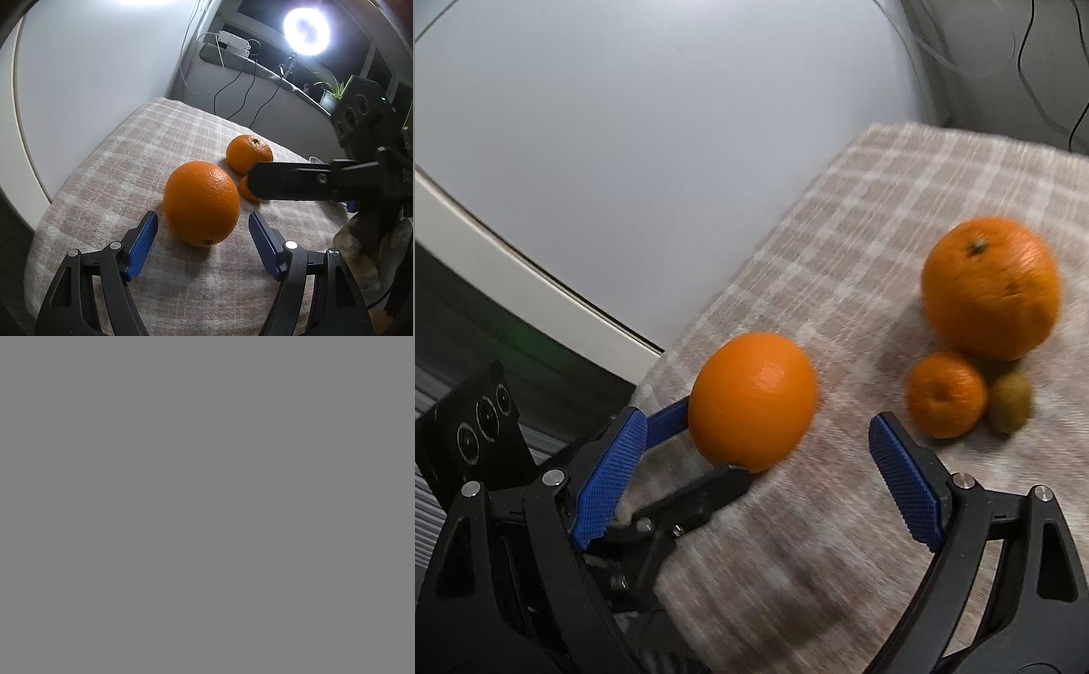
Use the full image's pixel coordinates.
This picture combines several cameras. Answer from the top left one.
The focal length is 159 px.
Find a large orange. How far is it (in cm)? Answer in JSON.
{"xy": [201, 202], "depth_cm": 10.1}
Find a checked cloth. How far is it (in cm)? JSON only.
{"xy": [108, 181], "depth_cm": 14.2}
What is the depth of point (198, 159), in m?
0.225
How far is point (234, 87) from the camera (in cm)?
54.4
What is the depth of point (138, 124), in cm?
23.4
